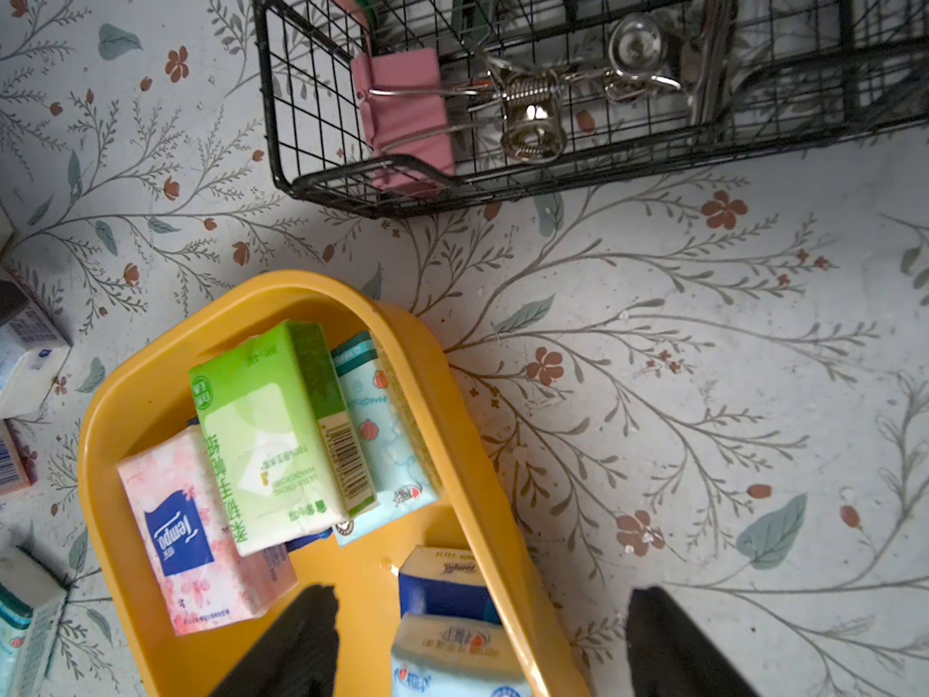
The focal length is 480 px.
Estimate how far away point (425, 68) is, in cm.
19.8
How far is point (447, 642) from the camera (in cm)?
18.1
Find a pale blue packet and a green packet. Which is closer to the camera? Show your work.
Pale blue packet: pixel (388, 434), depth: about 20.4 cm
Green packet: pixel (284, 452), depth: about 18.0 cm
Compare the depths: 18.0 < 20.4
Answer: green packet
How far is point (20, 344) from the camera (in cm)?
27.4
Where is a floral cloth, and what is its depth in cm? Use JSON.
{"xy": [840, 355], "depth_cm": 18.1}
